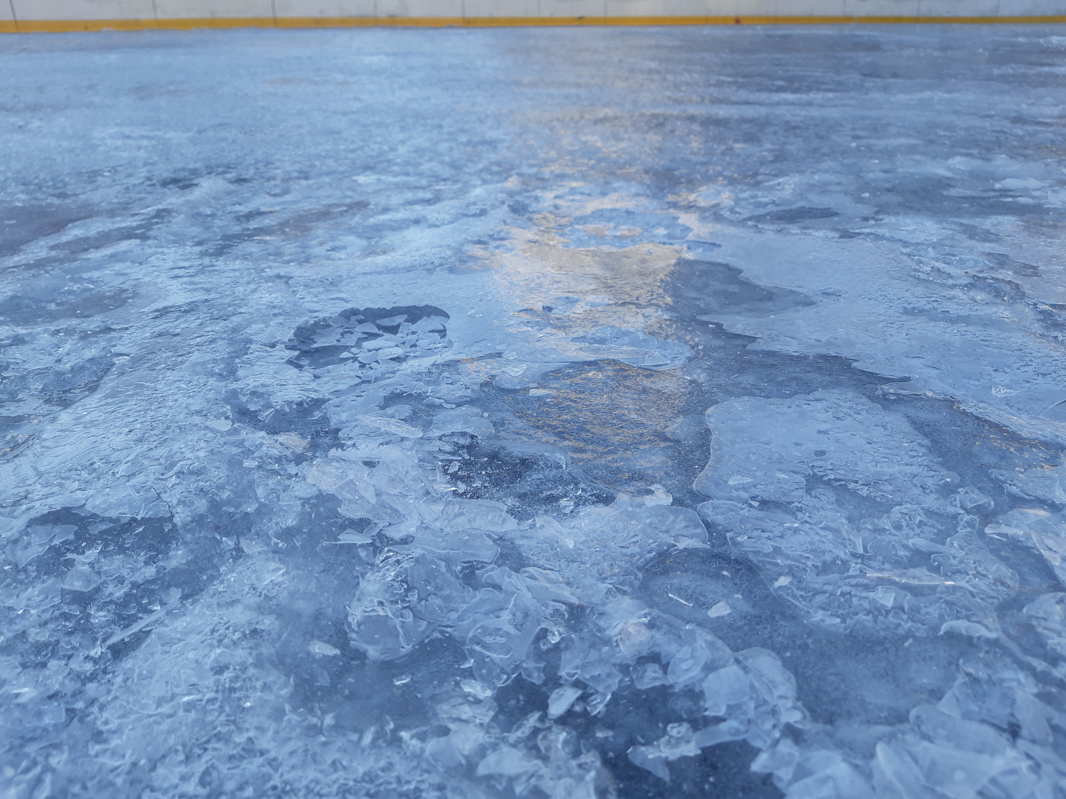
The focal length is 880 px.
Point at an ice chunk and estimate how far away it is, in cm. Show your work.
Location: (665, 750)
Edges: (637, 765), (692, 735)
Size in pixels = √((692 − 637)² + (765 − 735)²) = 63 px
Real size ≈ 8.0 cm
Depth = focal length × real size ÷ size in pixels = 880 × 8.0 ÷ 63 = 111.7 cm
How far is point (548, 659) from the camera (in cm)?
125.3
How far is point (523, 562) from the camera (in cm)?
140.5
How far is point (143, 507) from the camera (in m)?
1.51
